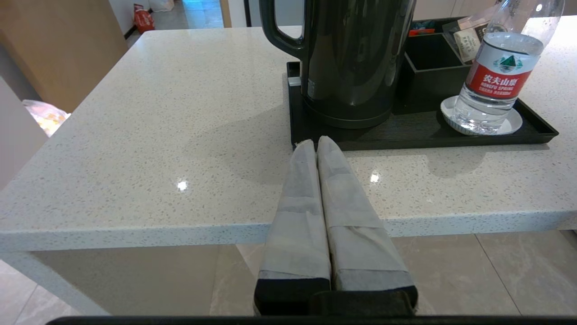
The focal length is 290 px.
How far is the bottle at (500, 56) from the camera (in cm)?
31.1
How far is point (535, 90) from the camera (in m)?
0.509
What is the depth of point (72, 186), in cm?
36.9
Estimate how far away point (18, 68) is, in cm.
113.9
